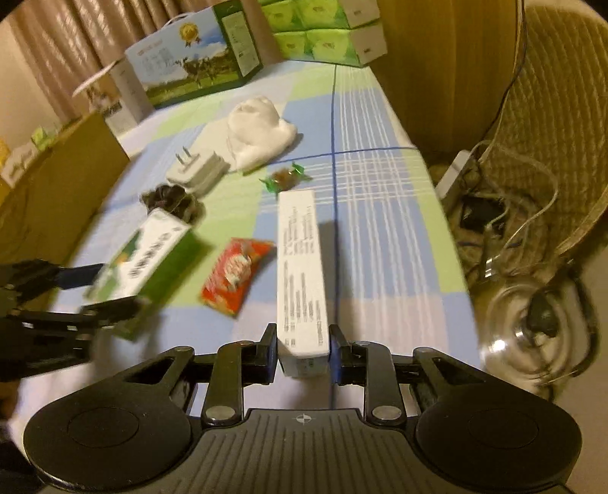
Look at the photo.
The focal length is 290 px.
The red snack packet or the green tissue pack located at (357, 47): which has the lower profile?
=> red snack packet
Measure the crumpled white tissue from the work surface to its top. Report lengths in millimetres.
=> 52
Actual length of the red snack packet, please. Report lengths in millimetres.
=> 64
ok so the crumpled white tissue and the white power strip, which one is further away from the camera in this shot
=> white power strip
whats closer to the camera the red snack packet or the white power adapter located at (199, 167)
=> red snack packet
